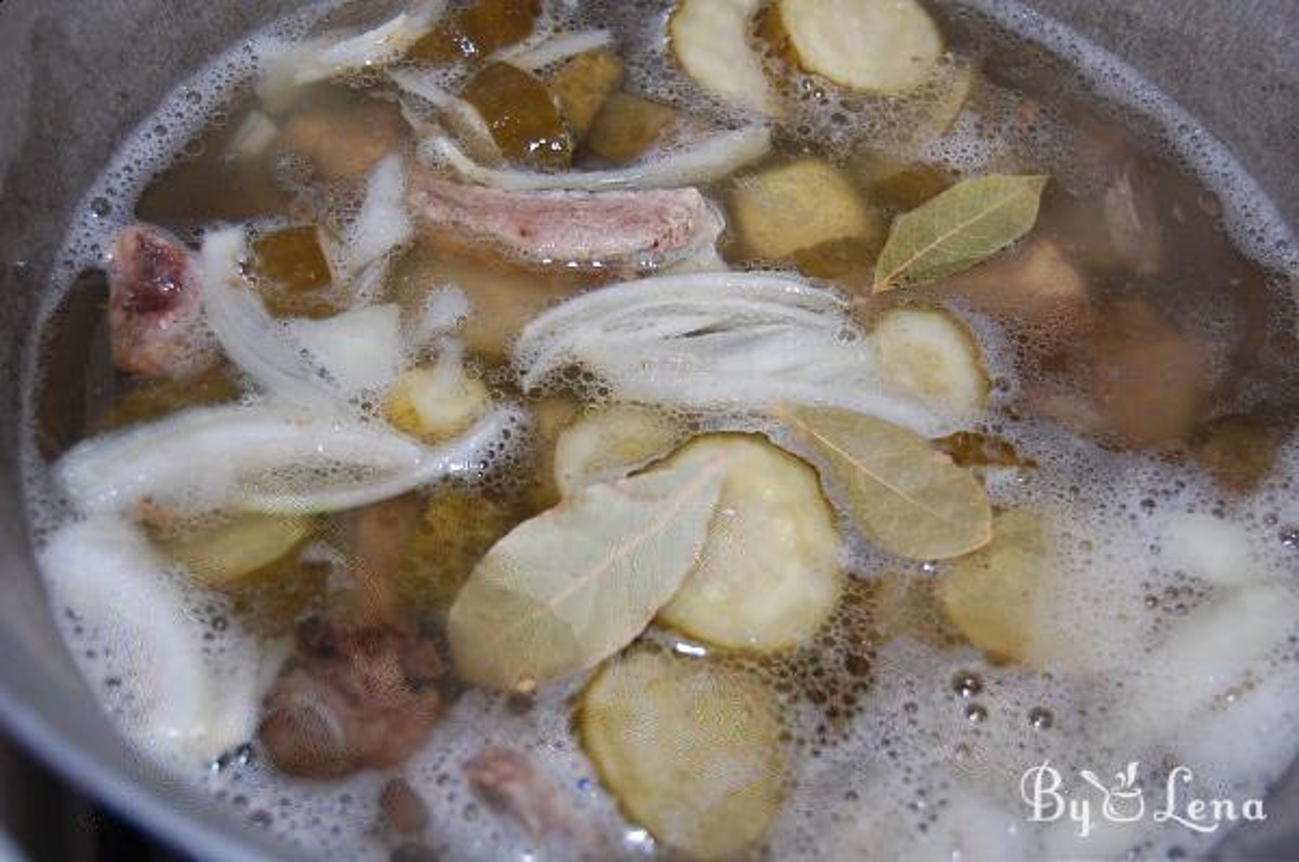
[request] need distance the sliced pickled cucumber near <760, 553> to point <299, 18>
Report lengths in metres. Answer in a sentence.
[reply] The real-world distance between the sliced pickled cucumber near <760, 553> and point <299, 18> is approximately 0.184 metres.
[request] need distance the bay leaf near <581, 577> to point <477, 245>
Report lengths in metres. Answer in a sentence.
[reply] The real-world distance between the bay leaf near <581, 577> and point <477, 245> is approximately 0.084 metres.
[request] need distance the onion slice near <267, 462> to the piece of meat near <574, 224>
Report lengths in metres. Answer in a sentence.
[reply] The real-world distance between the onion slice near <267, 462> and the piece of meat near <574, 224> is approximately 0.080 metres.
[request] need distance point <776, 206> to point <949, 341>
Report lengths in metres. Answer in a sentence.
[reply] The real-world distance between point <776, 206> and point <949, 341> is approximately 0.048 metres.
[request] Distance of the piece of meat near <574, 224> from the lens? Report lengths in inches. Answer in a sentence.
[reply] Looking through the camera, the piece of meat near <574, 224> is about 17.0 inches away.
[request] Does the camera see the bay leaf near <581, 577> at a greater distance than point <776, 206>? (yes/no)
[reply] no
